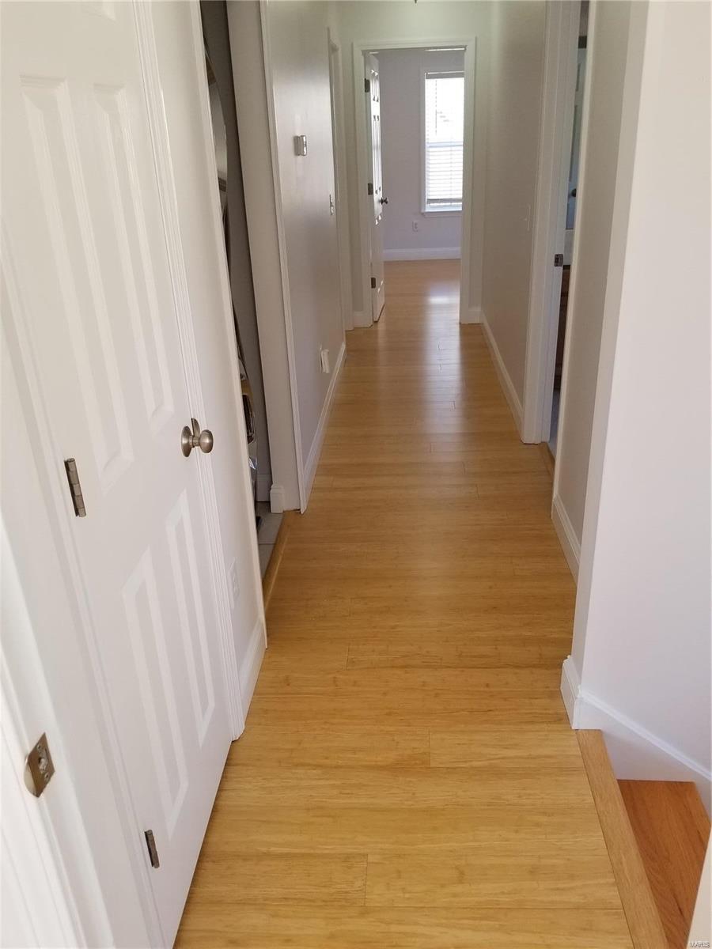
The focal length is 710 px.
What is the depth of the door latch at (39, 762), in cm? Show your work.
Endpoints: (40, 737), (39, 797)
Physical size ≈ 6.7 cm
Size in the image = √((40 - 39)² + (797 - 737)²) = 60 px
Depth = focal length · physical size / size in the image = 710 · 6.7 / 60 = 79.3 cm
